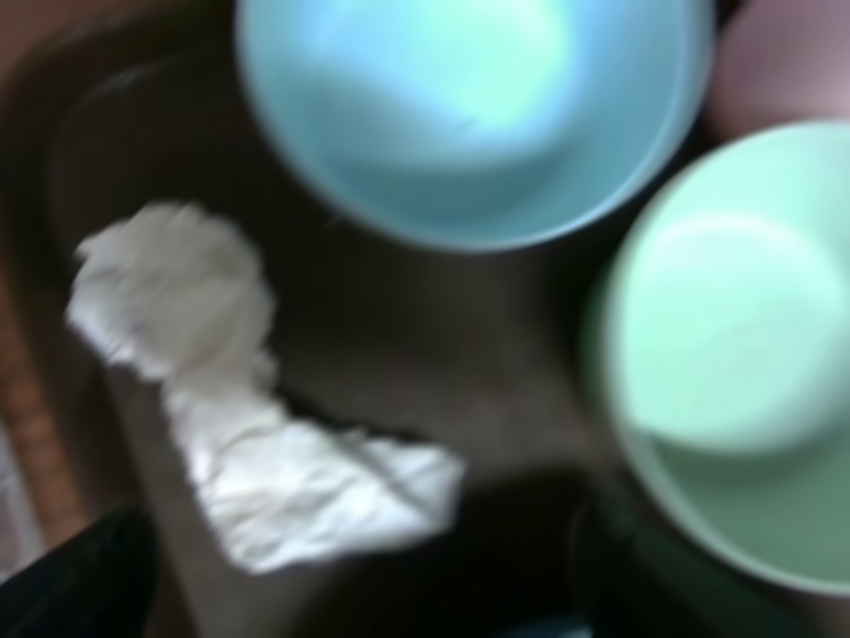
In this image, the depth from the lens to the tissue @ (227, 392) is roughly 16.5 centimetres.
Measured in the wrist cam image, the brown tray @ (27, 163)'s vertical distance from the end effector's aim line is 3.6 centimetres up.
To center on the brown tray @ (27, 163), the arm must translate left.
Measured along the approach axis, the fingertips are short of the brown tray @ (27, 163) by 12.4 centimetres.
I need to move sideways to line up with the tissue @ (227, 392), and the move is 3.6 centimetres to the left.
